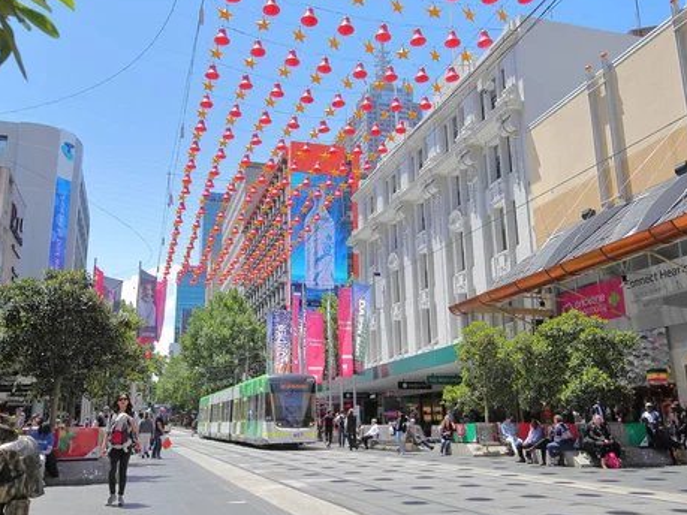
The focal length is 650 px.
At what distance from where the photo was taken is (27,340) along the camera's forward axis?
17314 millimetres

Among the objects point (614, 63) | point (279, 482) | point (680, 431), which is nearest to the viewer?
point (279, 482)

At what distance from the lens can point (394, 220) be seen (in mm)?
40459

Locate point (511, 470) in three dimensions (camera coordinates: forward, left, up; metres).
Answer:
(16.58, -4.30, -5.48)

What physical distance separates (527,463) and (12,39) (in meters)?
19.6

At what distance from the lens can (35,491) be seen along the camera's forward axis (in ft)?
23.6

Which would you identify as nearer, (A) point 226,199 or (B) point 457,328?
(A) point 226,199

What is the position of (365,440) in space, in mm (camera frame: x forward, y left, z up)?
(30080, -1046, -8581)

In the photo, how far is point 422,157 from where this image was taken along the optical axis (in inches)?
1469

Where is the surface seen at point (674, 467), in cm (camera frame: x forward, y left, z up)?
(1618, -823, -524)

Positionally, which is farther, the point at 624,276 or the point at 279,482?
the point at 624,276

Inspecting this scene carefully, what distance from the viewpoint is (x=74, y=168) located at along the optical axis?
74.6 m

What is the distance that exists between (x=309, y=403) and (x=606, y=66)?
18756mm

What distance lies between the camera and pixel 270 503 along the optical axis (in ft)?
34.0

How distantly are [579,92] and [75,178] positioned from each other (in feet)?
213

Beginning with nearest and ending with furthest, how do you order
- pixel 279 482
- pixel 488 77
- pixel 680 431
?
pixel 279 482
pixel 680 431
pixel 488 77

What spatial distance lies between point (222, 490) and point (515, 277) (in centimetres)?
1344

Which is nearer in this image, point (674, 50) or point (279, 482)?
point (279, 482)

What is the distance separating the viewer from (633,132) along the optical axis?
70.0 feet

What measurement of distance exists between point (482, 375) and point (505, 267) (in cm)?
726

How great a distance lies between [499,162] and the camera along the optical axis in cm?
2964

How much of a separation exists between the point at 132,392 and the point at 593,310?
27545mm

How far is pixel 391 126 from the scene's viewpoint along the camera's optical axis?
144 ft
